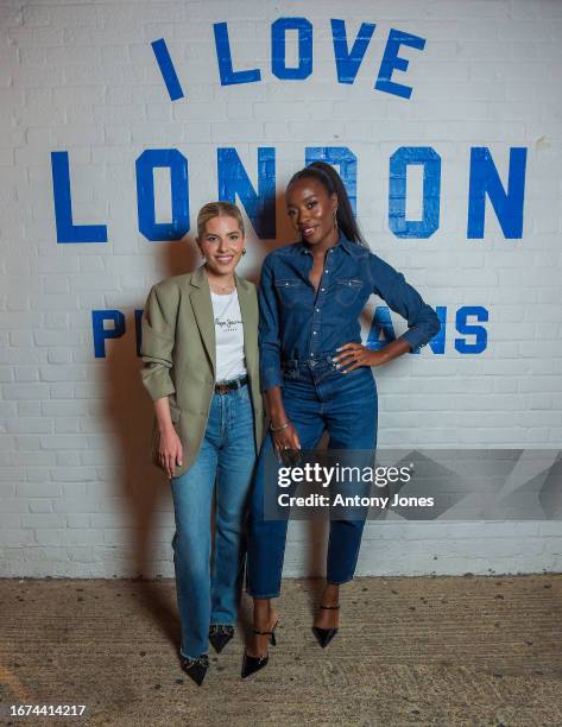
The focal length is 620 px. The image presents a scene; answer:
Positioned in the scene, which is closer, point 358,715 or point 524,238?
point 358,715

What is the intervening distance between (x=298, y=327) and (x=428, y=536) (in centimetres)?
145

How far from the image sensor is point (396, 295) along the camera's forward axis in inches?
100

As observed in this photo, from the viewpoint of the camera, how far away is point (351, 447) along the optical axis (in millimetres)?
2469

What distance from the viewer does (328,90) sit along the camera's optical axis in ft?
9.09

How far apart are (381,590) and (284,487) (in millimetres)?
946

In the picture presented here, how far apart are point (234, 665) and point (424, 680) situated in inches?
29.8

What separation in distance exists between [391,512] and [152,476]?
4.02ft

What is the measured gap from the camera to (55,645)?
2.63 metres

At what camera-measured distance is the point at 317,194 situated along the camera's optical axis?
91.3 inches

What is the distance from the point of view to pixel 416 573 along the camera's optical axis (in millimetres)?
3191

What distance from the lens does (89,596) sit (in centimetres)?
301

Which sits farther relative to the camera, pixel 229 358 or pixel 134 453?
pixel 134 453

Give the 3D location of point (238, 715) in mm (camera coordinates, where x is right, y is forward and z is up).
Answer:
(-155, 2234, -1277)

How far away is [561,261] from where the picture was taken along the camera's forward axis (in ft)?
9.71

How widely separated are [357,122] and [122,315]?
4.59 feet

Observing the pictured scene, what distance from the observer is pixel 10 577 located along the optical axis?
3186 mm

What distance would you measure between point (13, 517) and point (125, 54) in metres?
2.29

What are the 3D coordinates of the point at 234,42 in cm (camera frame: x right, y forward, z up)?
(-20, 273, 142)

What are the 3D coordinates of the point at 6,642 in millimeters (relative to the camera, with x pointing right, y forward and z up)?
(-1180, 2650, -1198)

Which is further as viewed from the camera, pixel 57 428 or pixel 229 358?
pixel 57 428
